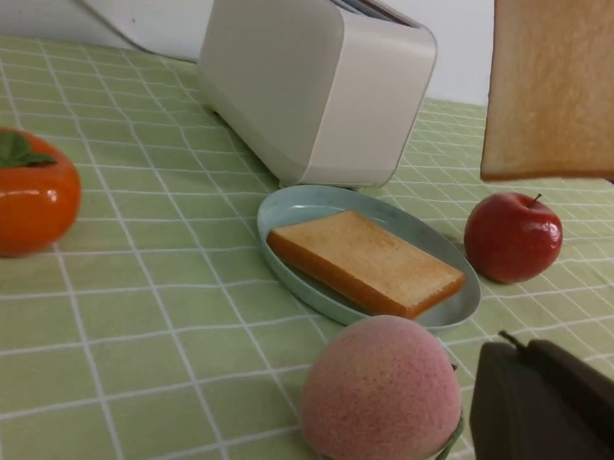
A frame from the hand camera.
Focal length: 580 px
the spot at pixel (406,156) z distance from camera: 76 cm
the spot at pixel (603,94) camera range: 32 cm
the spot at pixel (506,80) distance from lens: 34 cm
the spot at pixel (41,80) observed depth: 59 cm
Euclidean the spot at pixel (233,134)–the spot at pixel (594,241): 46 cm
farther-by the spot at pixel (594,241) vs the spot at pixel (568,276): 11 cm
